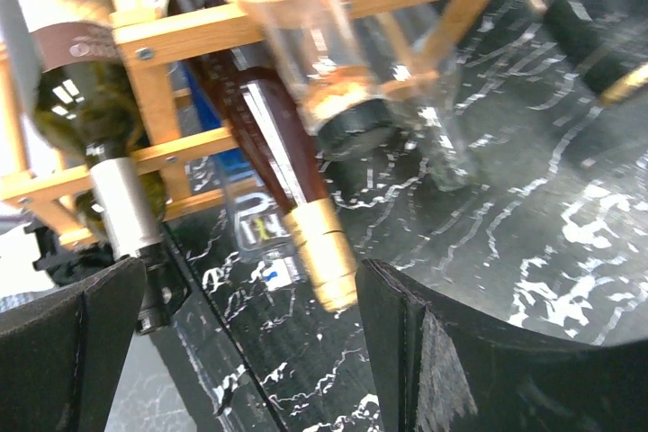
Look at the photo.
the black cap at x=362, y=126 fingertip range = 6.5 cm
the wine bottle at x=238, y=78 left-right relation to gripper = Left
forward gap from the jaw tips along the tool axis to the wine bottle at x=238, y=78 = 13.9 cm
